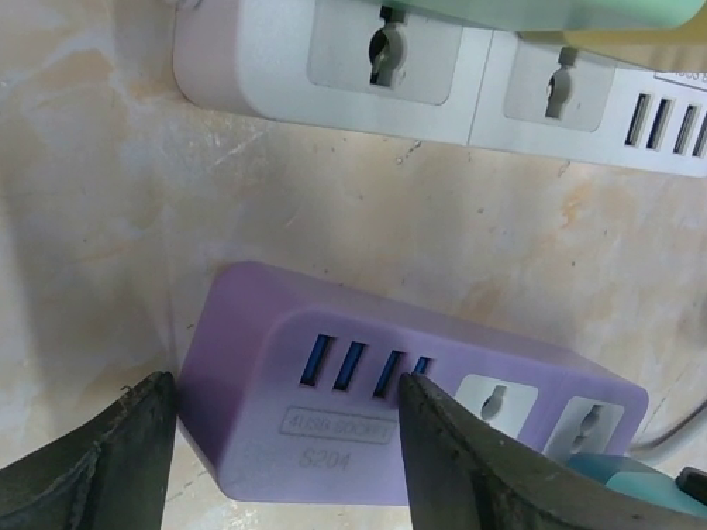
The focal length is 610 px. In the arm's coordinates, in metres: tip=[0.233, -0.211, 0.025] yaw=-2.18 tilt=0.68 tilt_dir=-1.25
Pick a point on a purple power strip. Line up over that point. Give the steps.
Purple power strip: at (307, 346)
Where the gripper would land: (286, 389)
Error right in the image ≈ -0.003 m
Error up in the image ≈ 0.019 m
Image right, in the arm's axes = (cos(yaw), sin(yaw)) = (cos(-2.18), sin(-2.18)) = (-0.572, -0.820)
Image up, in the arm's axes = (-sin(yaw), cos(yaw)) = (0.820, -0.572)
Move = error right × image right + error up × image up = -0.003 × (-0.572, -0.820) + 0.019 × (0.820, -0.572) = (0.017, -0.008) m
Target = tip + move = (0.233, -0.211) + (0.017, -0.008) = (0.250, -0.219) m
Distance to move = √(0.017² + (-0.008)²) = 0.019 m
Already lined up (within 0.02 m)? 0.019 < 0.02, so yes
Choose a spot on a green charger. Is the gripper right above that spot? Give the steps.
Green charger: at (510, 0)
Where the gripper would land: (286, 389)
Error right in the image ≈ 0.009 m
Error up in the image ≈ 0.081 m
Image right, in the arm's axes = (cos(yaw), sin(yaw)) = (cos(-2.18), sin(-2.18)) = (-0.572, -0.820)
Image up, in the arm's axes = (-sin(yaw), cos(yaw)) = (0.820, -0.572)
Move = error right × image right + error up × image up = 0.009 × (-0.572, -0.820) + 0.081 × (0.820, -0.572) = (0.061, -0.054) m
Target = tip + move = (0.233, -0.211) + (0.061, -0.054) = (0.294, -0.265) m
Distance to move = √(0.061² + (-0.054)²) = 0.081 m
Lined up (within 0.02 m)? 0.081 ≥ 0.02, so no
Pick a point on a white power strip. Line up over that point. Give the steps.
White power strip: at (282, 42)
Where the gripper would land: (286, 389)
Error right in the image ≈ -0.011 m
Error up in the image ≈ 0.077 m
Image right, in the arm's axes = (cos(yaw), sin(yaw)) = (cos(-2.18), sin(-2.18)) = (-0.572, -0.820)
Image up, in the arm's axes = (-sin(yaw), cos(yaw)) = (0.820, -0.572)
Move = error right × image right + error up × image up = -0.011 × (-0.572, -0.820) + 0.077 × (0.820, -0.572) = (0.069, -0.035) m
Target = tip + move = (0.233, -0.211) + (0.069, -0.035) = (0.302, -0.246) m
Distance to move = √(0.069² + (-0.035)²) = 0.077 m
Already lined up (within 0.02 m)? 0.077 ≥ 0.02, so no
